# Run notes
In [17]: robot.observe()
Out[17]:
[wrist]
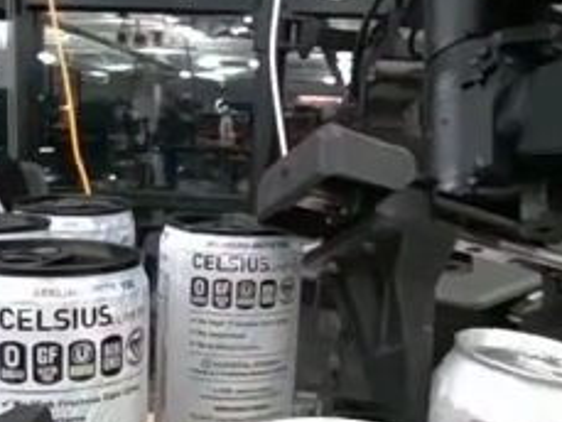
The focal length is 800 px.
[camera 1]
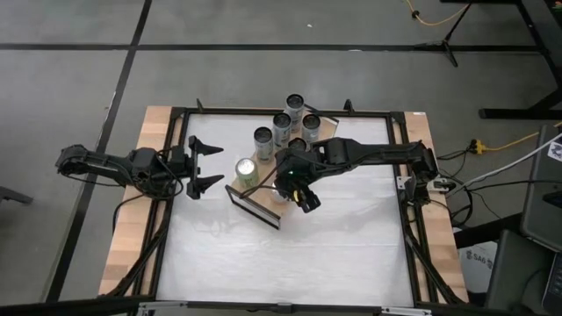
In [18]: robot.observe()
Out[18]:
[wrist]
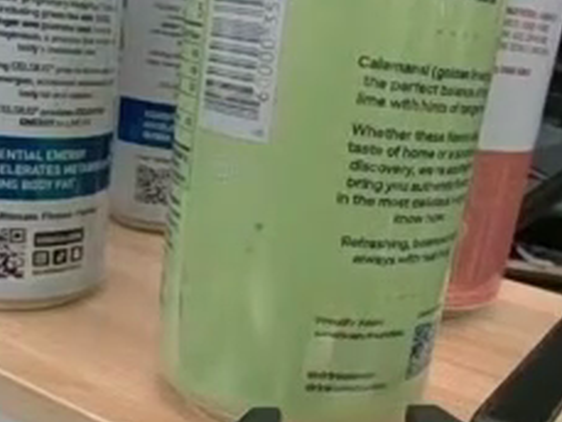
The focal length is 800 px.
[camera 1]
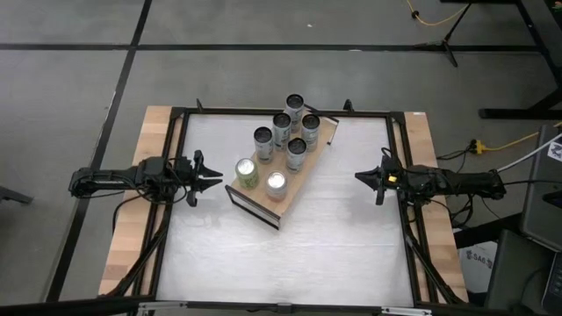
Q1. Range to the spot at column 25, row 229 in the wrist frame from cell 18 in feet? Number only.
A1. 0.7

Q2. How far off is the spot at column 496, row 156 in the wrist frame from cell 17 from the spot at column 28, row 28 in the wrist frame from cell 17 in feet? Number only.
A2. 12.0

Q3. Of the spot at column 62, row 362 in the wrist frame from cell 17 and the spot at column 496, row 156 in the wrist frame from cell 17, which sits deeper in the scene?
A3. spot at column 496, row 156 in the wrist frame from cell 17

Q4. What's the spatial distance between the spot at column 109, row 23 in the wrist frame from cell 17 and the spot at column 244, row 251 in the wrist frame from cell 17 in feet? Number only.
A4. 12.5

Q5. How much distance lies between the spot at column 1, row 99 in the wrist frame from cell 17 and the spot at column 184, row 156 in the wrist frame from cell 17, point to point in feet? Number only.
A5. 2.9

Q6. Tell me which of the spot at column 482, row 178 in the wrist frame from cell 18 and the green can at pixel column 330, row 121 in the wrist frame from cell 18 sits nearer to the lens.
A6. green can at pixel column 330, row 121 in the wrist frame from cell 18

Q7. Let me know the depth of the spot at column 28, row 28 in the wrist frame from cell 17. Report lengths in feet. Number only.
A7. 11.9

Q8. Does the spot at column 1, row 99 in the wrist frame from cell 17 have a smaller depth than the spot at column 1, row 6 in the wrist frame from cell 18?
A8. no

